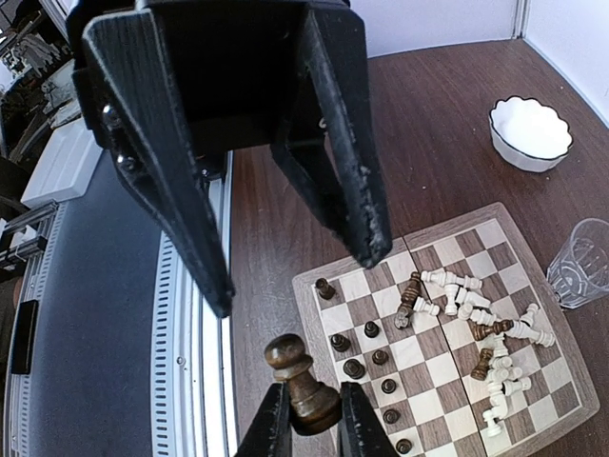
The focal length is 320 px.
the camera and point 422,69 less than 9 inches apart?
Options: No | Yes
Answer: No
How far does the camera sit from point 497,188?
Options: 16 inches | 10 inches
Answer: 16 inches
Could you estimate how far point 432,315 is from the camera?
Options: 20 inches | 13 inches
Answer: 13 inches
